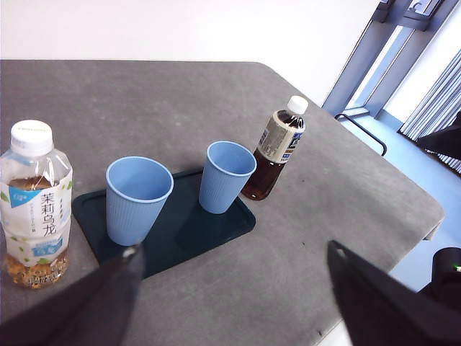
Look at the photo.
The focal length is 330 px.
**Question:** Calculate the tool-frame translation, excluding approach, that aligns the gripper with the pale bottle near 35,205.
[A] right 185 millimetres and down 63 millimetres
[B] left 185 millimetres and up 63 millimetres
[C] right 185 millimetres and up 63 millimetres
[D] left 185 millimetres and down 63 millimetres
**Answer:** D

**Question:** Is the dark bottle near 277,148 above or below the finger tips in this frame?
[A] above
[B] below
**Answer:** A

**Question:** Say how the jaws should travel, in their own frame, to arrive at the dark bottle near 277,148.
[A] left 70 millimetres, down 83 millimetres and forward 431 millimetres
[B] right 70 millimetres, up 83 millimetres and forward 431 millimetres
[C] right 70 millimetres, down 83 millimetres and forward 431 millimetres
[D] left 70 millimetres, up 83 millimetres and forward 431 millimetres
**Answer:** C

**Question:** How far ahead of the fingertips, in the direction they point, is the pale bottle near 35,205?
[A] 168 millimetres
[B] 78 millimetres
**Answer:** A

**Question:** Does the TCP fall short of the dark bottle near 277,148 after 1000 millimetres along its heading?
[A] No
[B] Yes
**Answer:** A

